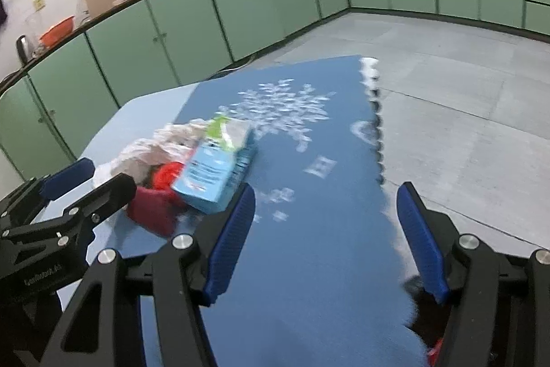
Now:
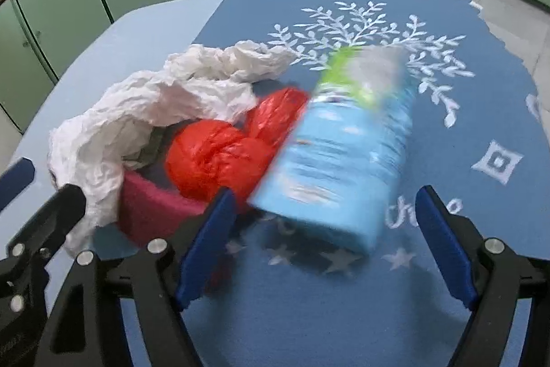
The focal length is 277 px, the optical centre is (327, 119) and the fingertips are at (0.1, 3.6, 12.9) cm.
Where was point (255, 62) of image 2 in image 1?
[202, 131]
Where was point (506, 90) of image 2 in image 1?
[344, 123]
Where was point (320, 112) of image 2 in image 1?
[204, 150]
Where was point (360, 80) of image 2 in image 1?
[225, 135]
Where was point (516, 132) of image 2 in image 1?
[340, 148]
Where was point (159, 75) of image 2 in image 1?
[150, 140]
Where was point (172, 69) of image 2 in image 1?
[157, 137]
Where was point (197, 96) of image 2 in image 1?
[169, 153]
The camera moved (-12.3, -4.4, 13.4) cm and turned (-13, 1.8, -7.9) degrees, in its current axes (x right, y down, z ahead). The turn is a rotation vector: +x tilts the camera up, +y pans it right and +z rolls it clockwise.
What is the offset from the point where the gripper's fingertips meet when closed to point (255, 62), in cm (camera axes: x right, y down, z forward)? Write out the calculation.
In image 1: (202, 131)
Lens distortion: too large to triangulate
Estimated depth ≈ 18.9 cm
Right of the camera ≈ -5.1 cm
Down from the camera ≈ -4.0 cm
From the fingertips = (right, down, depth) - fingertips = (-5.1, -4.0, 18.9) - (0.1, 3.6, 12.9) = (-5.2, -7.6, 6.0) cm
Between the fingers? no
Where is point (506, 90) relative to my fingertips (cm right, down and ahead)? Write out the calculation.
In image 1: (344, 123)
Lens distortion: too large to triangulate
Estimated depth ≈ 18.1 cm
Right of the camera ≈ 13.9 cm
Down from the camera ≈ -2.3 cm
From the fingertips = (right, down, depth) - fingertips = (13.9, -2.3, 18.1) - (0.1, 3.6, 12.9) = (13.8, -5.9, 5.2) cm
Between the fingers? no
